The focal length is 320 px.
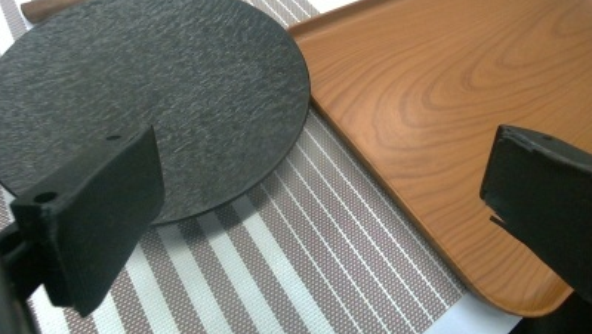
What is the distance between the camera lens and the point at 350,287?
0.600 ft

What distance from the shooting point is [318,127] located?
0.772ft

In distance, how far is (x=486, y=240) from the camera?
201 millimetres

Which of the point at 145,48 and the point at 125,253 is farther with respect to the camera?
the point at 145,48

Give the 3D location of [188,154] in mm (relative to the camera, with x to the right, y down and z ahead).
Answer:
(-67, -8, 201)

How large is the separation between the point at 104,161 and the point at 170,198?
0.117 m

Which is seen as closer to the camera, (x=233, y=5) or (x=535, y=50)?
(x=233, y=5)

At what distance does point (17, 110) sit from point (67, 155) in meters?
0.048

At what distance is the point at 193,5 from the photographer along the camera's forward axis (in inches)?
10.40

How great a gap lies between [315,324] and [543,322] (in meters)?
0.134

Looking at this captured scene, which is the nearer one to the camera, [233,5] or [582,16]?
[233,5]

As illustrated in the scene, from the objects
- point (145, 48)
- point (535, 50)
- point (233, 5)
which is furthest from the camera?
point (535, 50)

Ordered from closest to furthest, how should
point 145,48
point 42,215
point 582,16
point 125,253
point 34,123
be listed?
1. point 42,215
2. point 125,253
3. point 34,123
4. point 145,48
5. point 582,16

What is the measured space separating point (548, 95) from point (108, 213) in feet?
1.073

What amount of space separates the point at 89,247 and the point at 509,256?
22.3 cm

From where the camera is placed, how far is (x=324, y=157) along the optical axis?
22.4 centimetres

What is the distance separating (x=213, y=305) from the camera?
0.566 ft

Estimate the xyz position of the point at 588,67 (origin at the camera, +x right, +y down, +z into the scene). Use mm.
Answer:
(268, -92, 287)

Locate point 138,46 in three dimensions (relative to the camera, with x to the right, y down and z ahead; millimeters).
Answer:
(-120, -92, 244)

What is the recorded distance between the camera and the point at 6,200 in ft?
0.632

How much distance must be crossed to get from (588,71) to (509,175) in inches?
12.04

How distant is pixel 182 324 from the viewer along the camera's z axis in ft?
0.547

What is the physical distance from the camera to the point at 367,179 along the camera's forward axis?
0.219 m
